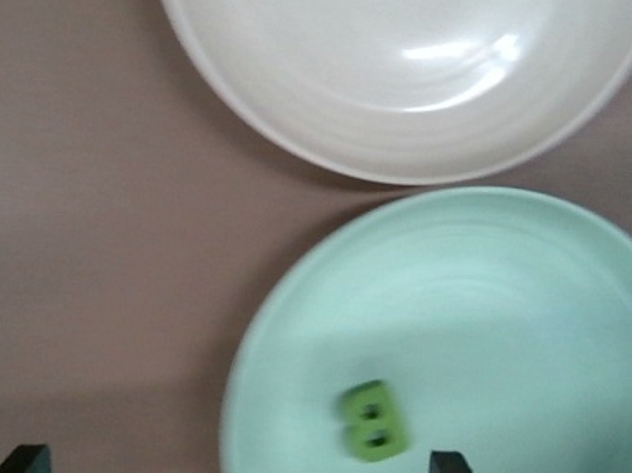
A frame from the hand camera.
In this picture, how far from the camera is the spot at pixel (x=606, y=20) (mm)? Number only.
261
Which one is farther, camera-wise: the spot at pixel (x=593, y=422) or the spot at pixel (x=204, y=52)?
spot at pixel (x=593, y=422)
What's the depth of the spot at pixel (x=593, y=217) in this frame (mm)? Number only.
255
